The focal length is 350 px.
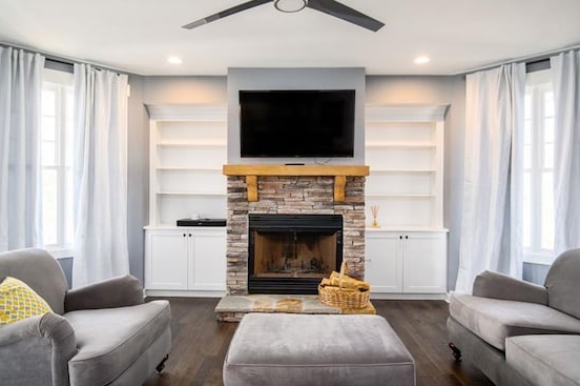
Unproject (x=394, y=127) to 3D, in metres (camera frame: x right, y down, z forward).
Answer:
(1.36, -0.85, 4.53)

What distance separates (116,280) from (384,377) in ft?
6.28

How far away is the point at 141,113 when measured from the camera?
4.32 metres

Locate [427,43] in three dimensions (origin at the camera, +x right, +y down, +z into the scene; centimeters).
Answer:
(127, -138, 320)

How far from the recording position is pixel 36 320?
1.75m

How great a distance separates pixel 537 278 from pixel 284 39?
3460mm

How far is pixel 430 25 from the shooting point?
9.32ft

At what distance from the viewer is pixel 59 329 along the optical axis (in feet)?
5.66

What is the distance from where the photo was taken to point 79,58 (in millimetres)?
3718

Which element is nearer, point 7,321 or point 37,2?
point 7,321

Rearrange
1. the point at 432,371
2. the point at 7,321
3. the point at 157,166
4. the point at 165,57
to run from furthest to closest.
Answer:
1. the point at 157,166
2. the point at 165,57
3. the point at 432,371
4. the point at 7,321

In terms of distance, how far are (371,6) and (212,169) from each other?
272 cm

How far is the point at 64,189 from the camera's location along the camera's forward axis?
385 cm

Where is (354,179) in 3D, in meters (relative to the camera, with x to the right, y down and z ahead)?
(0.73, -0.16, 3.94)

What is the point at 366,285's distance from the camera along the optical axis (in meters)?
3.57

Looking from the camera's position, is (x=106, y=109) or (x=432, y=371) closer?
(x=432, y=371)

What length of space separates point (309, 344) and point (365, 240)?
2.31 meters

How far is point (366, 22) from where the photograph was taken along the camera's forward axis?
2.23 metres

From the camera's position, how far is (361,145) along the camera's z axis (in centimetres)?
392

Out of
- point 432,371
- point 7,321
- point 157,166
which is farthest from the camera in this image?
point 157,166

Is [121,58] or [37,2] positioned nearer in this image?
[37,2]

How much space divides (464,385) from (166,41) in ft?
12.0

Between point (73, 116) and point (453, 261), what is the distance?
4591 millimetres
